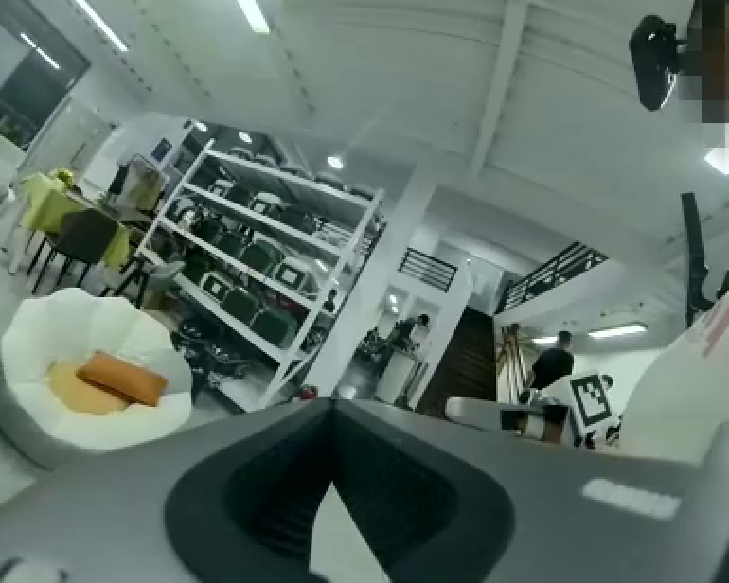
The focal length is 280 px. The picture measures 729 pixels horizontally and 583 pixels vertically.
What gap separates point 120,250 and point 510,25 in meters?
3.29

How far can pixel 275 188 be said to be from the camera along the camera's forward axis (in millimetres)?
2569

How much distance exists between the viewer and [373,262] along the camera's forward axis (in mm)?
2382

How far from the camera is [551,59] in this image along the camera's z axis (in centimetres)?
124.3

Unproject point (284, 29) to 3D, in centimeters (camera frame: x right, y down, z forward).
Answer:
(-60.3, -216.9, 174.6)

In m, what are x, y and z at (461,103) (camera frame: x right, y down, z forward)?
(0.780, -1.428, 1.906)

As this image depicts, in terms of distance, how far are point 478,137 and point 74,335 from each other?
3012 millimetres

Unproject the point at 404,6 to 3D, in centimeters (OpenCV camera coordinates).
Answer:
(30.8, -176.5, 130.2)

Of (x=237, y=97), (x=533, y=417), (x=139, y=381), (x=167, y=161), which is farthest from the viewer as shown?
(x=167, y=161)

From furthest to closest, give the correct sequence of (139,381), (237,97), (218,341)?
(237,97), (218,341), (139,381)

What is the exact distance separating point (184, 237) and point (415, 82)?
2.47m

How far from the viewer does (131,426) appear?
820mm

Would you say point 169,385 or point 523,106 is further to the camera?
point 523,106

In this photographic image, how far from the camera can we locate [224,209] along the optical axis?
2486 millimetres

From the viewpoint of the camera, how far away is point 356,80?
2.09 m

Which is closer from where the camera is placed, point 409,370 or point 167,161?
point 409,370

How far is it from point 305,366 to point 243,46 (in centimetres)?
314.4

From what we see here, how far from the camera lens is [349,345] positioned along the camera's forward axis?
2.27 m

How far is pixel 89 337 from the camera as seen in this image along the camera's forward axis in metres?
0.98

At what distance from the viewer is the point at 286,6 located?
151.6 cm

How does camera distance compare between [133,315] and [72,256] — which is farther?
[72,256]

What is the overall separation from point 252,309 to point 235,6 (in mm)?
2628

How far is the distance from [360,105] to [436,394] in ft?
13.88
